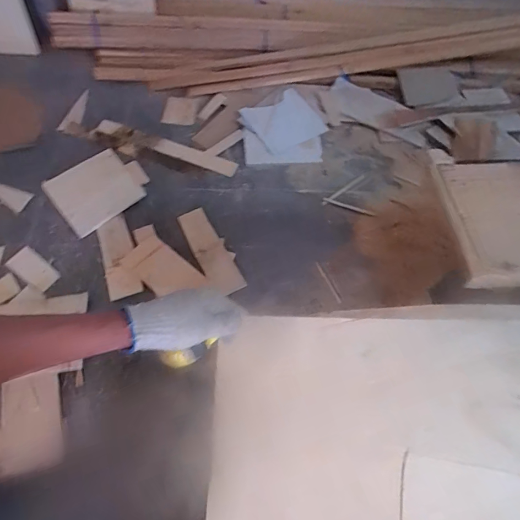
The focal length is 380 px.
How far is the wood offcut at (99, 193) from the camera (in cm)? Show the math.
Edges: (60, 213), (128, 167)
Physical size ≈ 37.3 cm
Apparent size = √((128 − 60)² + (213 − 167)²) = 82 px
Depth = focal length × physical size / apparent size = 380 × 37.3 / 82 = 172.9 cm
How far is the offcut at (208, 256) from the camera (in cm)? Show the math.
Edges: (189, 211), (234, 292)
Physical size ≈ 39.3 cm
Apparent size = √((234 − 189)² + (292 − 211)²) = 93 px
Depth = focal length × physical size / apparent size = 380 × 39.3 / 93 = 160.6 cm
